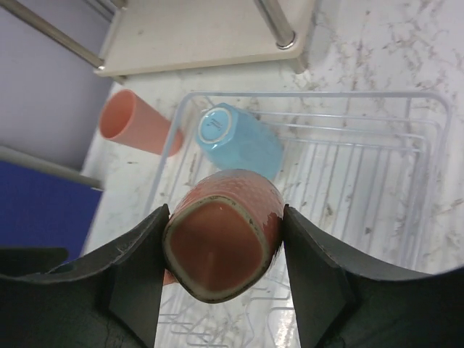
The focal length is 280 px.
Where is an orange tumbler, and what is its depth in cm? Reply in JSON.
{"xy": [134, 123], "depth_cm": 42.5}
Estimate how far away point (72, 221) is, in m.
0.577
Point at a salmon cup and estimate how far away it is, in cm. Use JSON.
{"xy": [221, 250], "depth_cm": 12.1}
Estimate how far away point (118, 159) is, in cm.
61.9
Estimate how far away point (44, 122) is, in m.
0.655
